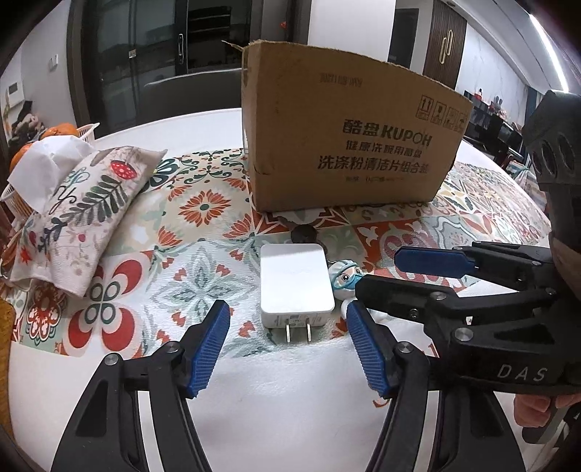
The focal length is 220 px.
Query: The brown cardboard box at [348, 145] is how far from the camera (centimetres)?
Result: 16 centimetres
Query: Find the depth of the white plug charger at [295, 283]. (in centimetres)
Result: 13 centimetres
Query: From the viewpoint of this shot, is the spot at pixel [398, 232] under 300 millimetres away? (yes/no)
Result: Yes
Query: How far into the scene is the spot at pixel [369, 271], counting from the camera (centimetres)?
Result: 17 centimetres
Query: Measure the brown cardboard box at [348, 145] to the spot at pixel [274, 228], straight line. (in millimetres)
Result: 96 millimetres
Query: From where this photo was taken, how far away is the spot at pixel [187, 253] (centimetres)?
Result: 17 centimetres
